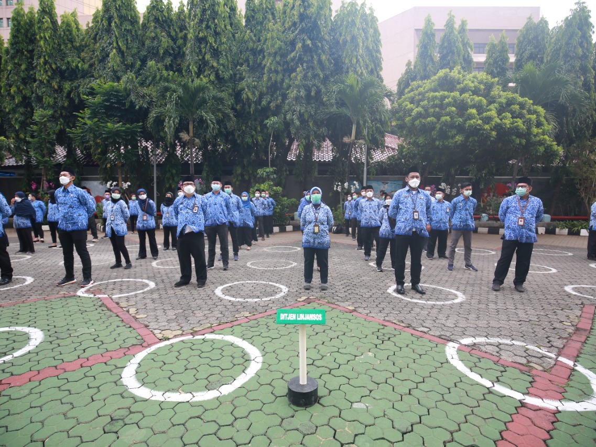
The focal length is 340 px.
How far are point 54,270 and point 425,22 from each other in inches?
927

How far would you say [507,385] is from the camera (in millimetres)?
3205

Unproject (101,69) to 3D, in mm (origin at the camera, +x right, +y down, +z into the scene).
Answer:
(-10827, -8501, 18803)

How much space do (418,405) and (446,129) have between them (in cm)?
1491

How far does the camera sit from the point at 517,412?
111 inches

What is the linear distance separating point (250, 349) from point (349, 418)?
152 centimetres

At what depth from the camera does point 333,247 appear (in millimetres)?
12097

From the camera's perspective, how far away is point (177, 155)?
20106 millimetres

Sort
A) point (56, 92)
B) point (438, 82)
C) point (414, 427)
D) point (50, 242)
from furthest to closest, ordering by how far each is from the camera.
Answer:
point (56, 92)
point (438, 82)
point (50, 242)
point (414, 427)

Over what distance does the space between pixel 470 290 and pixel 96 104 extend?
1857cm

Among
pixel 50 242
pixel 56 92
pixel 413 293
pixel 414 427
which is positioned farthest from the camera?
pixel 56 92

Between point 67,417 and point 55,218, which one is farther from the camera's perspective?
point 55,218

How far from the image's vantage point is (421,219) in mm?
6015

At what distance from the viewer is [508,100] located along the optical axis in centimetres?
1559

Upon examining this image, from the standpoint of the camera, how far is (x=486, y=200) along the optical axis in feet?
66.4

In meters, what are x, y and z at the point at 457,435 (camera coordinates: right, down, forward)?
(1.18, 1.57, 2.56)

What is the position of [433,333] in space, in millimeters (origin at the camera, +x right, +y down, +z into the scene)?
(1706, 1392, 4372)

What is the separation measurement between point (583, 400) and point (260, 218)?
1172 centimetres

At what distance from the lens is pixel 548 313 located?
5.23 meters

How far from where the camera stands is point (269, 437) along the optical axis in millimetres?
2521

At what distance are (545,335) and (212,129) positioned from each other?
15462 mm

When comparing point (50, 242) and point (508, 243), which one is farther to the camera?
point (50, 242)

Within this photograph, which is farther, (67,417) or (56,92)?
(56,92)
